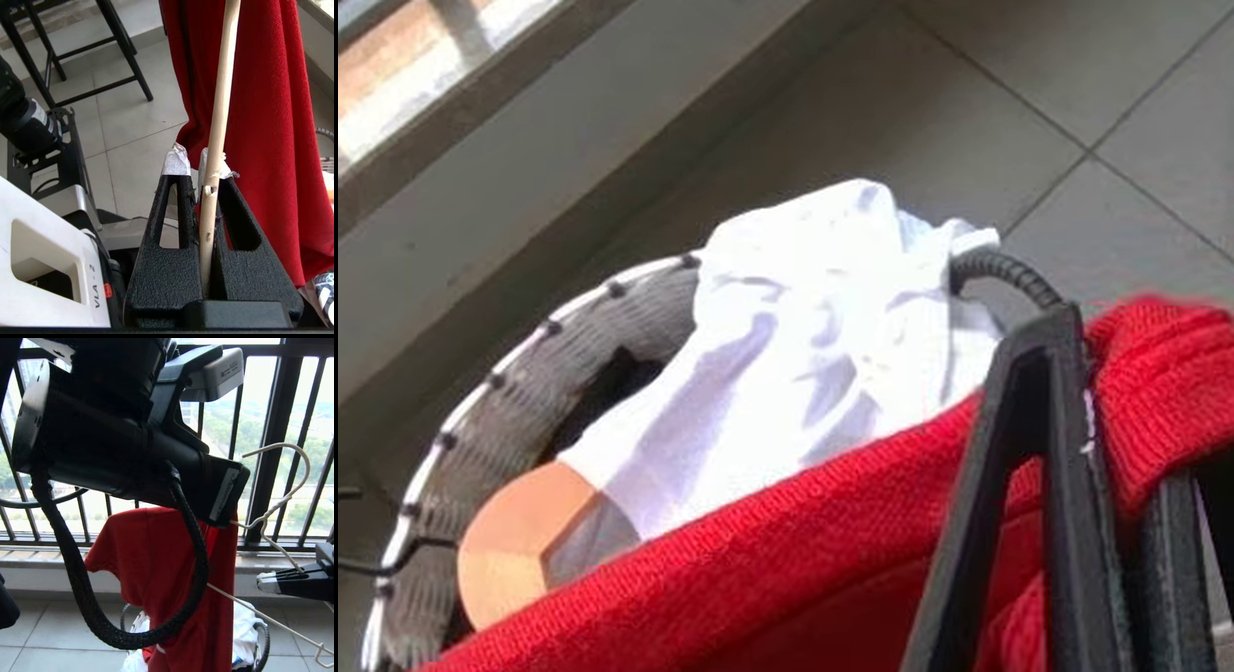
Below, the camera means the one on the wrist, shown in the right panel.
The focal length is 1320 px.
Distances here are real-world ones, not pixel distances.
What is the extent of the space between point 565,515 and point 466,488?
0.071 meters

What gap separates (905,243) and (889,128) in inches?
18.20

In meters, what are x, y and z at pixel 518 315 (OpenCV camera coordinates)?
(-0.212, -0.016, 1.121)

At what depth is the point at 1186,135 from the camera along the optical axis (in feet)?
3.601

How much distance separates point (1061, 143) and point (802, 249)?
487 mm

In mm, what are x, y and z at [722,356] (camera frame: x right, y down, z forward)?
(-30, 11, 686)

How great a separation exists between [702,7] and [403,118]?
248 mm

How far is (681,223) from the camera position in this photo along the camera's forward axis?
115.0 centimetres

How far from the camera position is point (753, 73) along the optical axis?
112.6 centimetres

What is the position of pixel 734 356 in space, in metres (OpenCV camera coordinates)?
(-0.024, 0.011, 0.686)

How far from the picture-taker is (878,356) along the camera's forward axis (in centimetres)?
66.5

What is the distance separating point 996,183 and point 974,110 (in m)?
0.072

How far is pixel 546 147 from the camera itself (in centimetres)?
98.8

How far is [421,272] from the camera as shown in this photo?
3.235ft

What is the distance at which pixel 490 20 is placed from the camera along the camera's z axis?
0.888 m

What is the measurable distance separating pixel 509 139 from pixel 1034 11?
48.2 centimetres

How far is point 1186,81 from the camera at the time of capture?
1.116 metres

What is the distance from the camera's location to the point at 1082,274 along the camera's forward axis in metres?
1.064
